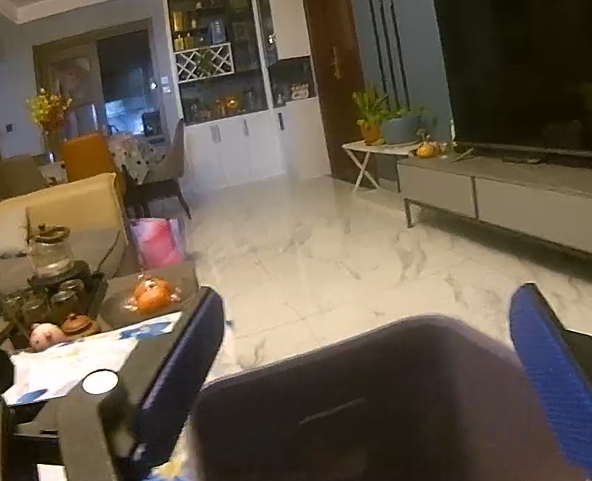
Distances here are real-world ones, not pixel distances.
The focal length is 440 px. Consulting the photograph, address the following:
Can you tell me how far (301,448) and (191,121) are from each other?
4.678 metres

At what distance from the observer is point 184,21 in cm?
430.4

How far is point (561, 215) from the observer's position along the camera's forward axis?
1213mm

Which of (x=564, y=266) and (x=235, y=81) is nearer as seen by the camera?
(x=564, y=266)

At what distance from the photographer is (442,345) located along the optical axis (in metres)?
0.332

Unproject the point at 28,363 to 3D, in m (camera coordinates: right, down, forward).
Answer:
(-0.310, 0.148, 0.421)

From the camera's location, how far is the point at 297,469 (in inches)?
12.95

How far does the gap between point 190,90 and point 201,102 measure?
0.189 meters

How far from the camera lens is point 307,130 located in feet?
14.425

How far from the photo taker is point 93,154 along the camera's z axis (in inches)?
110.22

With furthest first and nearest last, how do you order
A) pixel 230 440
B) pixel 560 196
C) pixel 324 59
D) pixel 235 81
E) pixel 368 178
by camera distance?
pixel 235 81
pixel 324 59
pixel 368 178
pixel 560 196
pixel 230 440

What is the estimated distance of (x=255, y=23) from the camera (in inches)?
174.65

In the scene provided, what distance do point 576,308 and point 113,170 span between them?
9.402 feet

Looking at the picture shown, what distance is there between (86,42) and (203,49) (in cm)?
138.6

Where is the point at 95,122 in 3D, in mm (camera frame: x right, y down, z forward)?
(-2294, -1225, 4420)

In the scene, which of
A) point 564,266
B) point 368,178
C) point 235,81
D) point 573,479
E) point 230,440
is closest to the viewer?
point 573,479

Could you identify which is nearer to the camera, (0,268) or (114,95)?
(0,268)

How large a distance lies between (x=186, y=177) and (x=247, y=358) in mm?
3569

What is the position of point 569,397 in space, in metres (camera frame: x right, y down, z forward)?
(0.052, 0.034, 0.071)

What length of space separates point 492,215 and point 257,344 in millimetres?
1014

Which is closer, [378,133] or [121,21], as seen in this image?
[378,133]

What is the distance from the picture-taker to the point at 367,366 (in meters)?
0.341

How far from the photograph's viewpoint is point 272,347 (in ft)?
4.903
